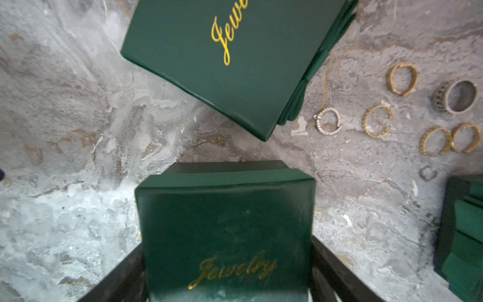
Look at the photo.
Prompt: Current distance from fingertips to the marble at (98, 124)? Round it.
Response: Estimated at 12 centimetres.

